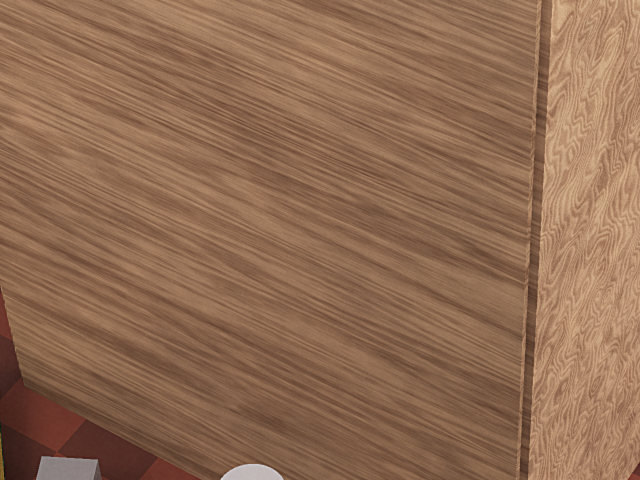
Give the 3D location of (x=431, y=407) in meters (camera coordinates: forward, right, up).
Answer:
(1.082, 0.057, -0.085)

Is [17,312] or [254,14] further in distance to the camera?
[17,312]

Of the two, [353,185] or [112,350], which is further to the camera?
[112,350]

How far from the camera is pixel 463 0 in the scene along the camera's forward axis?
86.9 cm

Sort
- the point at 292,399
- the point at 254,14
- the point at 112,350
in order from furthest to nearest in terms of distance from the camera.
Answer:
1. the point at 112,350
2. the point at 292,399
3. the point at 254,14

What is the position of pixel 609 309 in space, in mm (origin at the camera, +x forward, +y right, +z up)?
(1089, 149, -36)

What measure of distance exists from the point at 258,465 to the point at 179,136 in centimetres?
21.6

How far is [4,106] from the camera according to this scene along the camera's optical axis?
3.696ft

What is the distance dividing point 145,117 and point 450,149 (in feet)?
0.621

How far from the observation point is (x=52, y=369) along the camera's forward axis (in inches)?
50.99

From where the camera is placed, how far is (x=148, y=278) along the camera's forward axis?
1.159 metres

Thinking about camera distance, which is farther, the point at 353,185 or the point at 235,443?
the point at 235,443

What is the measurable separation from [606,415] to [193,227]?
0.255 m

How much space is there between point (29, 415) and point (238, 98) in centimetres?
38.8

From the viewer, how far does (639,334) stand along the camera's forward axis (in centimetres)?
115.9

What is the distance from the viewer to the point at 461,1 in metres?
0.870

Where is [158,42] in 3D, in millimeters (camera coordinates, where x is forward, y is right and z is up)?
(1009, -77, 94)

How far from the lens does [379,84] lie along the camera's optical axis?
0.935 metres

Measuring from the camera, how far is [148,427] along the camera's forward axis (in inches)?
50.13

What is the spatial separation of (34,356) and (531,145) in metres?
0.486

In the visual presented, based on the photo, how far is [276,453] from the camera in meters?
1.205

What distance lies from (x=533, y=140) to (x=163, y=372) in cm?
38.1

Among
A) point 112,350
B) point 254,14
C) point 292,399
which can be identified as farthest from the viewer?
point 112,350
